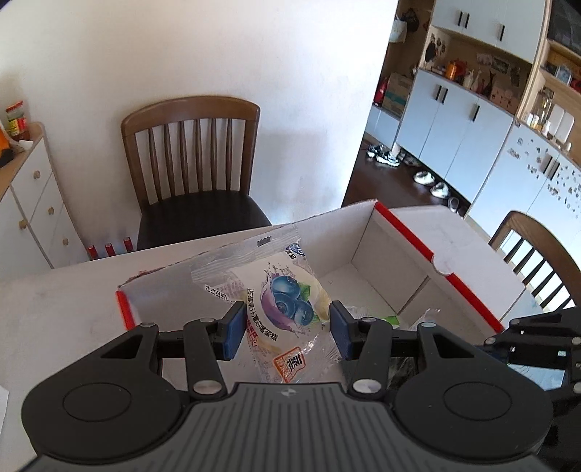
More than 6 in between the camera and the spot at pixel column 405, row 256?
yes

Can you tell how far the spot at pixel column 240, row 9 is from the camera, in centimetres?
59.1 cm

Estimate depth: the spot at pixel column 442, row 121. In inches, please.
71.2 in

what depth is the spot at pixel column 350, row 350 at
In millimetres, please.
99 mm

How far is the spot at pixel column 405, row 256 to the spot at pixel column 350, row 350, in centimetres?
21.2 cm

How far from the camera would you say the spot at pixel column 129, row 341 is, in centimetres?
8.1 cm

